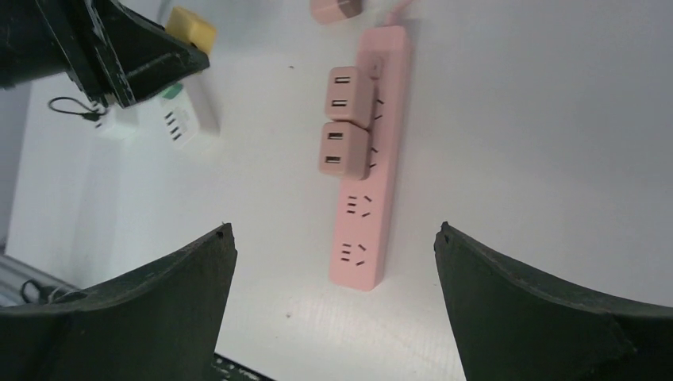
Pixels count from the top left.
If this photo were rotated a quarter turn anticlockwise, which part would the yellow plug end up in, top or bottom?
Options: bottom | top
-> bottom
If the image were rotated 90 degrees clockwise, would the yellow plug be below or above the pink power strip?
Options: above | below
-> above
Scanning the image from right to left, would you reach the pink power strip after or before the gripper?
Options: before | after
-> before
